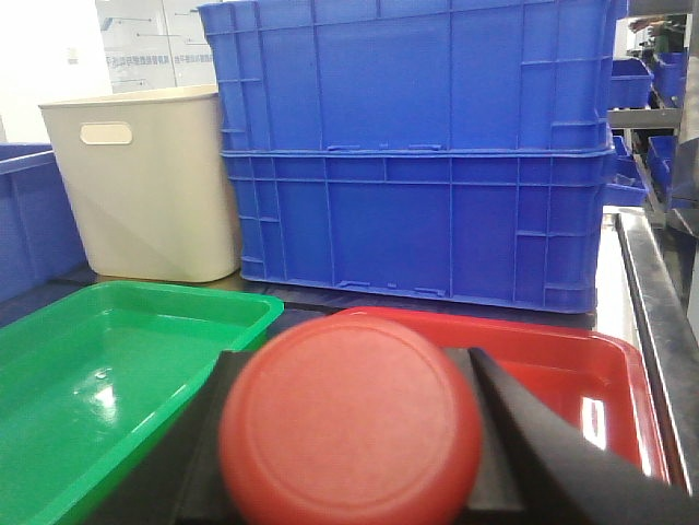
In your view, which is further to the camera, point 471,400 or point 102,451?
point 102,451

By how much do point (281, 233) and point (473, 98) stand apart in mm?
266

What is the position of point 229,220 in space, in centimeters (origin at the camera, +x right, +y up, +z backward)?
(-15.0, 3.0, -68.1)

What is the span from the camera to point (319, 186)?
1.959 ft

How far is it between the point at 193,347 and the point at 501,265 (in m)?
0.319

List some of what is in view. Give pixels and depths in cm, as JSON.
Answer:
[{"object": "red tray", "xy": [568, 373], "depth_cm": 44.1}, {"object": "red button", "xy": [350, 420], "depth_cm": 7.7}]

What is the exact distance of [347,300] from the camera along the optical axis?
0.611m

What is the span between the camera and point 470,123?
0.518 meters

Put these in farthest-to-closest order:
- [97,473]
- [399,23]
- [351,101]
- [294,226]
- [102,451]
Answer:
[294,226] > [351,101] > [399,23] > [102,451] > [97,473]

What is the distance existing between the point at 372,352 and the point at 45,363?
1.764 ft

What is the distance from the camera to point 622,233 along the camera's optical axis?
699 mm

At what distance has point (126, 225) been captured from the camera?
0.684 meters

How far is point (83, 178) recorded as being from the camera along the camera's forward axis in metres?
0.679

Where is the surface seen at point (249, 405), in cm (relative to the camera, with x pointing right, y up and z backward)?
(-1.5, -2.4, -8.0)

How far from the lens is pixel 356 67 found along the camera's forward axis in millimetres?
542

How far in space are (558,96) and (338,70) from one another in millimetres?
215

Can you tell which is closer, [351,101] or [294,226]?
[351,101]

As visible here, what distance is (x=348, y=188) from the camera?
584 millimetres
